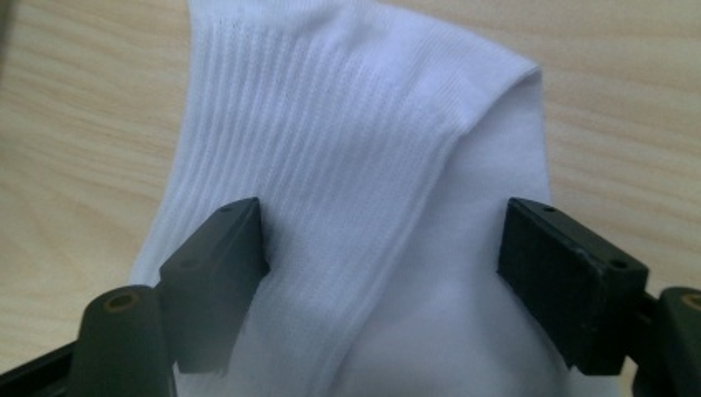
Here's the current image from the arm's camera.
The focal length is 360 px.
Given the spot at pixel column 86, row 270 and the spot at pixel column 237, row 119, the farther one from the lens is the spot at pixel column 86, row 270.
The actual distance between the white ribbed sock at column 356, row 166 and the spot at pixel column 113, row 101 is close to 0.08 m.
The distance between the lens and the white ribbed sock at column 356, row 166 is 0.09 m.
